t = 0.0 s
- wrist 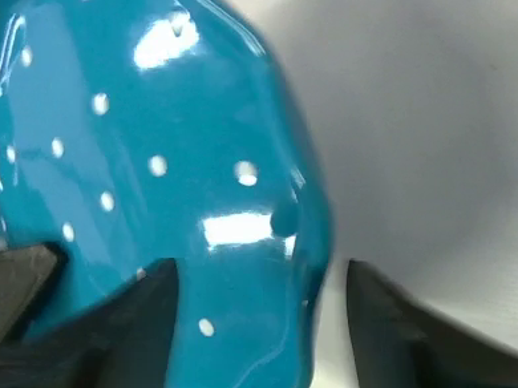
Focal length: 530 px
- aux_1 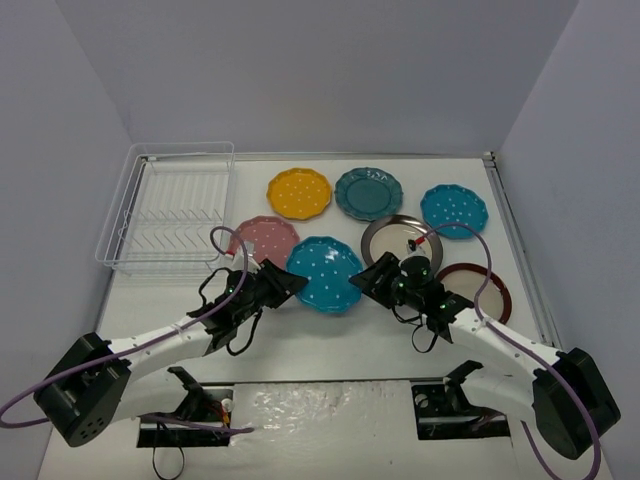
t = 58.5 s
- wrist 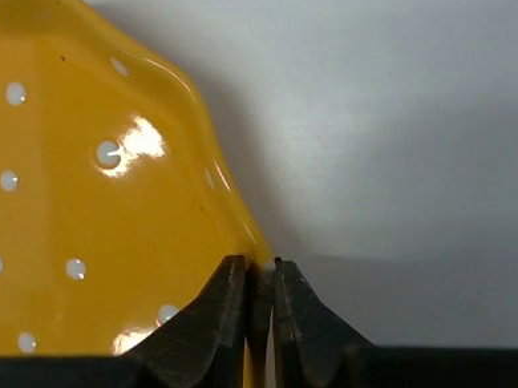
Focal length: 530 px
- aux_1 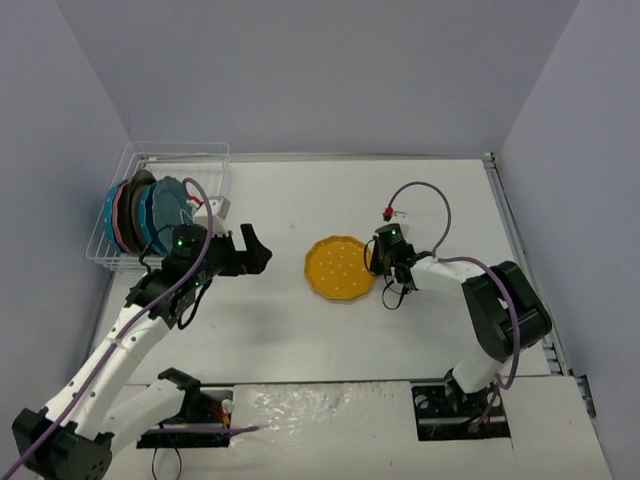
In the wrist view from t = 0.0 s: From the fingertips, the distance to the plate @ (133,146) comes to 6.6 cm.
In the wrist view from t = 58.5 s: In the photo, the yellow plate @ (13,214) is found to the left of the gripper.
